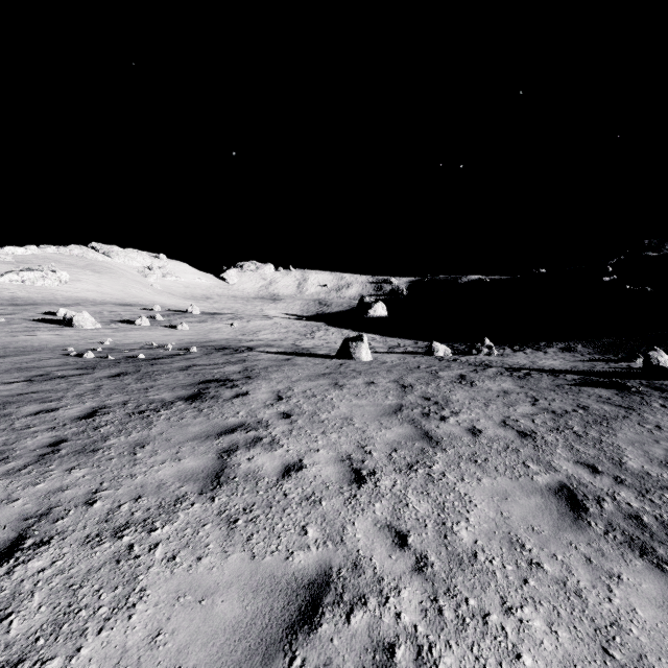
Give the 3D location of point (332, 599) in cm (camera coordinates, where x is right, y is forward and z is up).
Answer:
(-1, 309, -246)

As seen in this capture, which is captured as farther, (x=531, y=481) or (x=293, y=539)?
(x=531, y=481)

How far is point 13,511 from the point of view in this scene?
13.0 feet

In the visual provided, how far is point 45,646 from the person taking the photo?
2533 millimetres

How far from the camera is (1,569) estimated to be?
3.16 m

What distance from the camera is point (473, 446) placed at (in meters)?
6.47

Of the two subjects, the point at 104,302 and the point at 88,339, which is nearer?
the point at 88,339

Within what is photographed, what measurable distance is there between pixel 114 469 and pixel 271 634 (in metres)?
3.60

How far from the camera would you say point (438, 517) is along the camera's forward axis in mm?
4379

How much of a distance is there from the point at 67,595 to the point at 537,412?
9411 millimetres

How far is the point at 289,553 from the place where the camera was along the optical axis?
3.59 meters

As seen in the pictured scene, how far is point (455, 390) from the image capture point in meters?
10.4

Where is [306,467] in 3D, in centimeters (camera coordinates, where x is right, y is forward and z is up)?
(-45, 541, -215)

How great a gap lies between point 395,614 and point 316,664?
2.67 feet

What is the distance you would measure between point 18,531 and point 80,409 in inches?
170

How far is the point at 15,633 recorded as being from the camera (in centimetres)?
261

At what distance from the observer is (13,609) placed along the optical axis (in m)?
2.79

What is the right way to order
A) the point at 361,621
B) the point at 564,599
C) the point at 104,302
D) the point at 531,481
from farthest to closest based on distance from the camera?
1. the point at 104,302
2. the point at 531,481
3. the point at 564,599
4. the point at 361,621

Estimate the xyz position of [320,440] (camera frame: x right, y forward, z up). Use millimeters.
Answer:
(-251, 6414, -2055)

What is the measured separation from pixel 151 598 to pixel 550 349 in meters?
26.3

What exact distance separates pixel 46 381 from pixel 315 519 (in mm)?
9831

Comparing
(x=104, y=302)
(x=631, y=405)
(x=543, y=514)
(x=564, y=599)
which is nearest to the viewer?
(x=564, y=599)

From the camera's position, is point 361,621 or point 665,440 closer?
point 361,621
